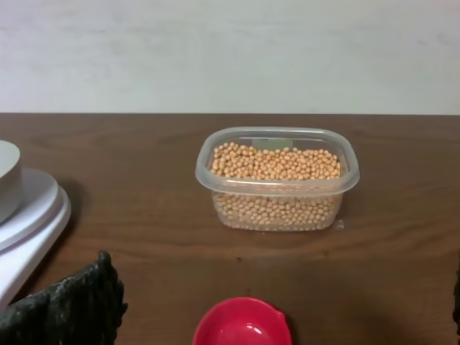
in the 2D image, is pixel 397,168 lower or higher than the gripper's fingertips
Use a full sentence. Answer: Pixel 397,168 is higher in the 2D image.
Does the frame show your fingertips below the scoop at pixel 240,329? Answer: No.
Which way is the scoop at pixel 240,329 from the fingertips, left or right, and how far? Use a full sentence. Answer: The side offset from the fingertips to the scoop at pixel 240,329 works out to 2.9 cm to the left.
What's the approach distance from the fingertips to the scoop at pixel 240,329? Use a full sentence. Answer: The gripper's remaining advance to be level with the scoop at pixel 240,329 is 9.8 cm.
